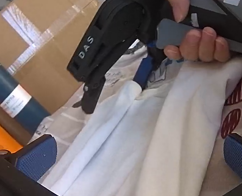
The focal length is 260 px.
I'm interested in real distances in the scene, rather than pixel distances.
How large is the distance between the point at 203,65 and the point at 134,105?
88 millimetres

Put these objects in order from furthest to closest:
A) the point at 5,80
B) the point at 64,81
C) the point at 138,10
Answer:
the point at 64,81 > the point at 5,80 > the point at 138,10

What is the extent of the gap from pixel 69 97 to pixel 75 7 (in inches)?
9.21

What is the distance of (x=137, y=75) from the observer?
12.54 inches

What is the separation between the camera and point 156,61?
310 millimetres

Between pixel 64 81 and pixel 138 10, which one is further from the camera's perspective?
pixel 64 81

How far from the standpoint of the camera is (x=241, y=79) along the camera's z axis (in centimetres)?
18.8

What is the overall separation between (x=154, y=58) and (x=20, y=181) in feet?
0.830

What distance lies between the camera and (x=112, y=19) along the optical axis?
20.6 centimetres

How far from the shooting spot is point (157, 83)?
295mm

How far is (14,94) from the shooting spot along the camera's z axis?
19.74 inches

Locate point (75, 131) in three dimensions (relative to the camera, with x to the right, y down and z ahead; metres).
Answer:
(-0.070, 0.051, 0.389)

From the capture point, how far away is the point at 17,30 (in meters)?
0.581

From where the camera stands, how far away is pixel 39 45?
23.84 inches

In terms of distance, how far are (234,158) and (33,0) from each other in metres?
0.621

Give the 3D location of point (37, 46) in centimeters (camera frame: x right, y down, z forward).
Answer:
(-20.6, -12.3, 60.3)

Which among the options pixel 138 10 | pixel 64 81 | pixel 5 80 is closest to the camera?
pixel 138 10

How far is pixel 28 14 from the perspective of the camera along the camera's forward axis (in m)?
0.594

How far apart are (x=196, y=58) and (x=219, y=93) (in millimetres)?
49

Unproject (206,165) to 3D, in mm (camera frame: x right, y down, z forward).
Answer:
(54, 44, 157)

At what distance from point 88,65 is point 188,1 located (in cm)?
10.2
